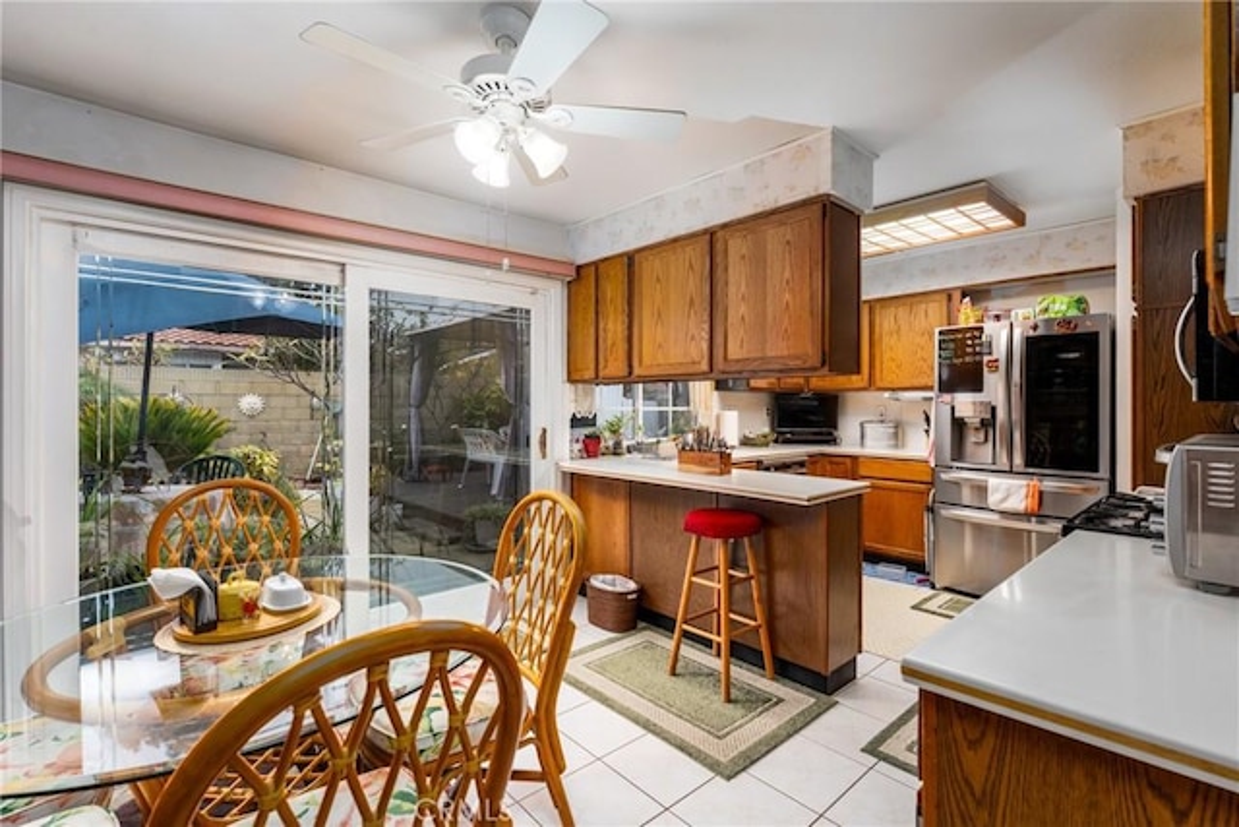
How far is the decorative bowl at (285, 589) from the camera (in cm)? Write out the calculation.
Opposite edges: (259, 599), (312, 599)
Physical size ≈ 14.4 cm
Size in pixels = 312 - 259 = 53 px
Focal length ≈ 580 px
Depth = focal length · physical size / size in pixels = 580 · 14.4 / 53 = 157.6 cm
